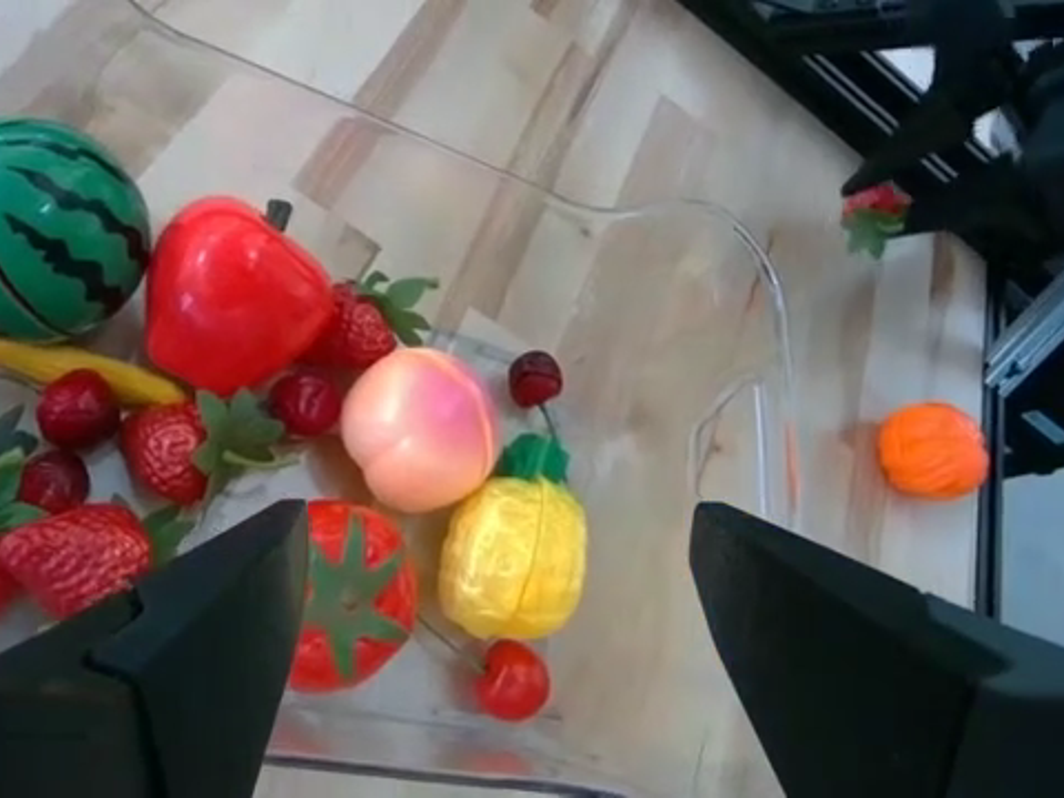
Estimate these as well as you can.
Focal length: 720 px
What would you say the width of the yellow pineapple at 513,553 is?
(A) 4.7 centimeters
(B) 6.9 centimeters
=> (A)
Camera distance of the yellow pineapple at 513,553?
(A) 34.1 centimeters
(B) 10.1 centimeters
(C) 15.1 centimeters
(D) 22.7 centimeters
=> (D)
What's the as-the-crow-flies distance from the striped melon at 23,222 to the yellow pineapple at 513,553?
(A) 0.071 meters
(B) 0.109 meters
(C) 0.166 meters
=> (C)
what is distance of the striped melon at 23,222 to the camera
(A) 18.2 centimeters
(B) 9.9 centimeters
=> (A)
